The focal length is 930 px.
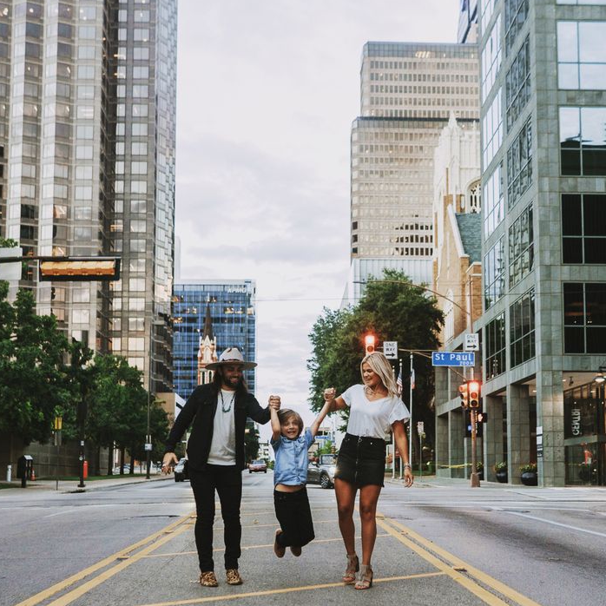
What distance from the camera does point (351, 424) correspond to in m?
7.78

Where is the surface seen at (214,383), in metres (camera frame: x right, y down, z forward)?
(-0.74, 0.67, 7.85)

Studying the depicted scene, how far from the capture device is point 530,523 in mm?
15908

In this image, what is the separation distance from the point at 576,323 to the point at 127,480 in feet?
92.2

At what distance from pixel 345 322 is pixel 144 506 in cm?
4759

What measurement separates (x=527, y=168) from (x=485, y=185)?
995 cm

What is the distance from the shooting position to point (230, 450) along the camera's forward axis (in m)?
7.69

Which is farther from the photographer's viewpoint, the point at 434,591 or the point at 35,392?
the point at 35,392

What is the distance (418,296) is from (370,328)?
5947mm

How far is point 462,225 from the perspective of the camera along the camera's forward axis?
71.3 metres

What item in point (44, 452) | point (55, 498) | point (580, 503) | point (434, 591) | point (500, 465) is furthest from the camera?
point (44, 452)

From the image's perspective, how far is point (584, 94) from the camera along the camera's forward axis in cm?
4105

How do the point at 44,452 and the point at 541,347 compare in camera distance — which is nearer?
the point at 541,347

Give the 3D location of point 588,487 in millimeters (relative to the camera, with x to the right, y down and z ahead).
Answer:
(11473, 7422, 37640)

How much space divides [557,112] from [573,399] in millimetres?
12549

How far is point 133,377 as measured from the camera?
256 feet

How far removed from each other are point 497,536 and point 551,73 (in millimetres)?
32321

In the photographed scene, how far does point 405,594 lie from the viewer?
7.28 meters

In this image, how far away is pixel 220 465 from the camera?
25.1 ft

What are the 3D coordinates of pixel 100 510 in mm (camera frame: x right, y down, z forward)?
(-4610, 4709, 21246)

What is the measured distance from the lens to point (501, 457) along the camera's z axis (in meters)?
49.8

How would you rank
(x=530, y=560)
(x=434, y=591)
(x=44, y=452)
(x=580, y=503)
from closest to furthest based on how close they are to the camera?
(x=434, y=591)
(x=530, y=560)
(x=580, y=503)
(x=44, y=452)

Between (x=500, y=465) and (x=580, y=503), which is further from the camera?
(x=500, y=465)
